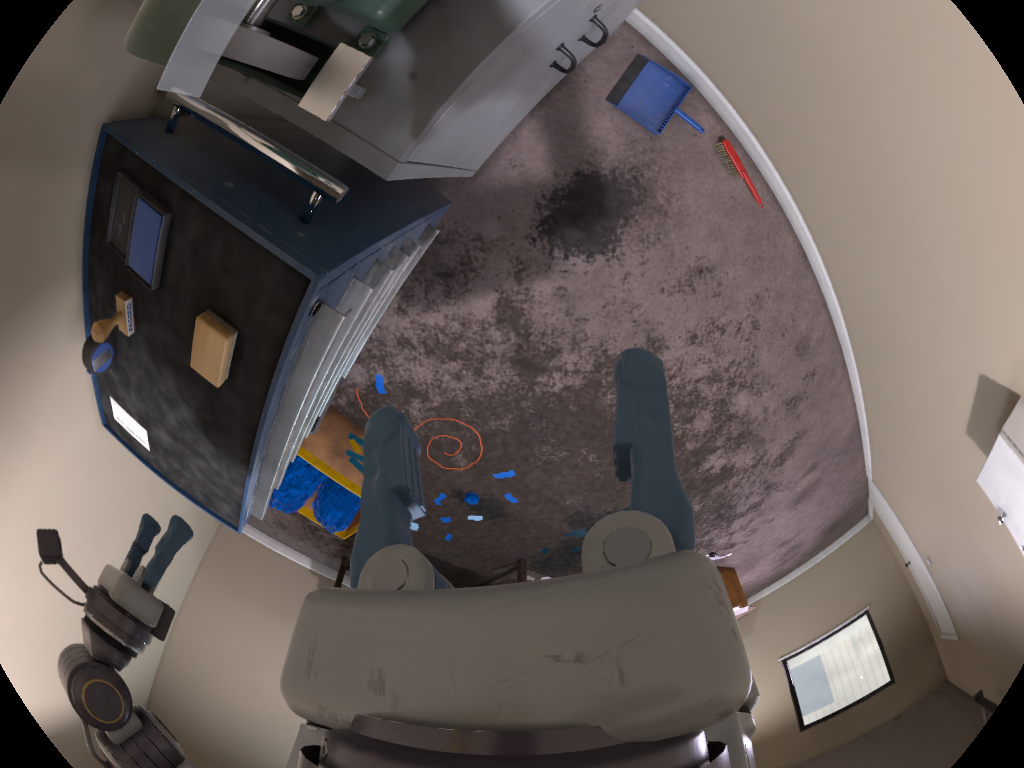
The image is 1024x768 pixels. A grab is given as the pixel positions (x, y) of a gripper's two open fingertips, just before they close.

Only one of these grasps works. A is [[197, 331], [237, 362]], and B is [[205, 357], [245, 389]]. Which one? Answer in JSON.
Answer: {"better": "A", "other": "finger_hits_object"}

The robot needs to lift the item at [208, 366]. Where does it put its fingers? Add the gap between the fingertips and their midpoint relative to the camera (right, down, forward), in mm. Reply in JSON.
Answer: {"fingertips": [[200, 307], [242, 348]], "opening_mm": 80, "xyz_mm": [-341, -66, 310]}

